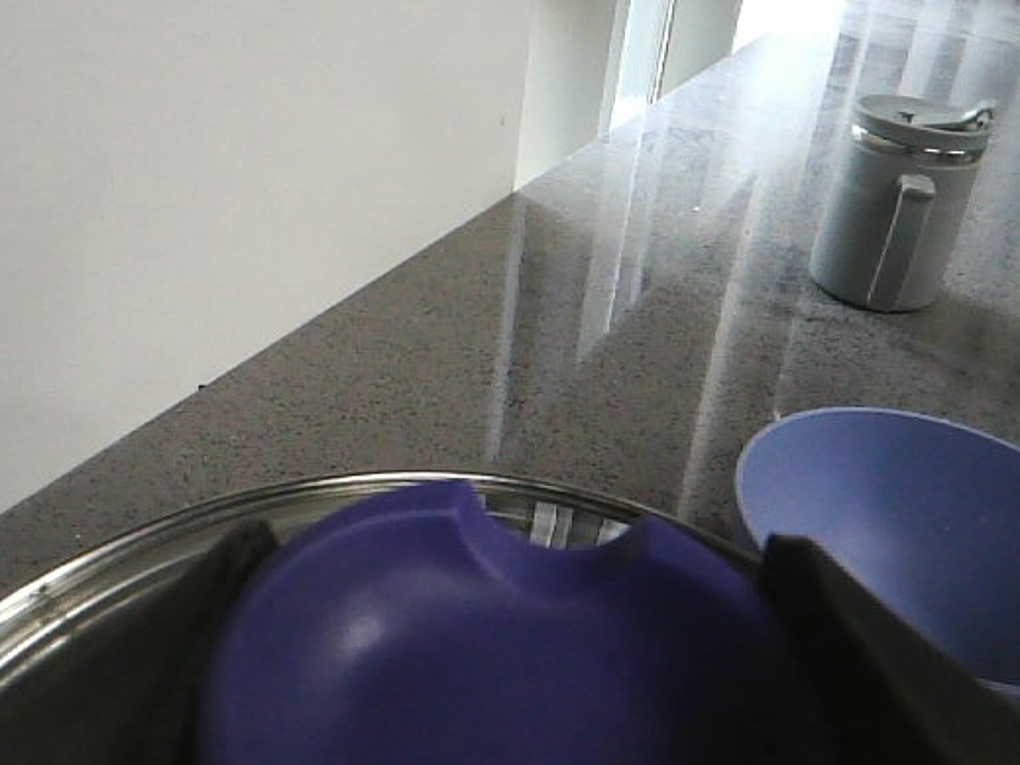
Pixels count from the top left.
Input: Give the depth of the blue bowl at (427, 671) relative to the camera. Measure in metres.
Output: Its depth is about 0.090 metres.
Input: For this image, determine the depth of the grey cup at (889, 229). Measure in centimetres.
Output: That's 60.0 centimetres.
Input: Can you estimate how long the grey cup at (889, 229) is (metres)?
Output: Probably 0.142 metres.
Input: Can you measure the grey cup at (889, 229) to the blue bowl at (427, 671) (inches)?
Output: 22.4 inches or so.
